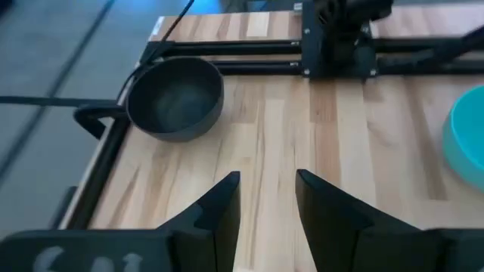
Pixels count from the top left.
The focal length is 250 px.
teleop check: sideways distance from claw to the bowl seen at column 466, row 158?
right 23.2 cm
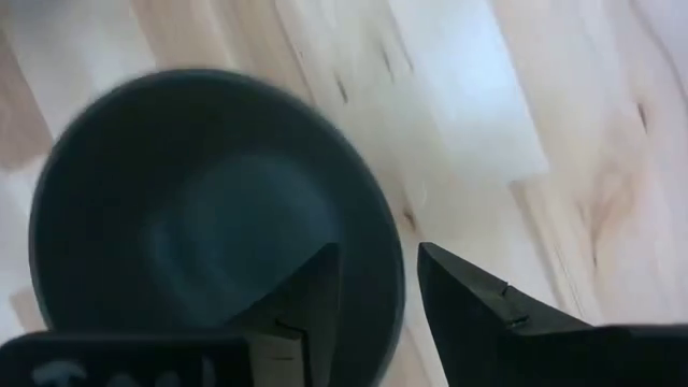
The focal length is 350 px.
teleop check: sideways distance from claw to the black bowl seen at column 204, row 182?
left 8.8 cm
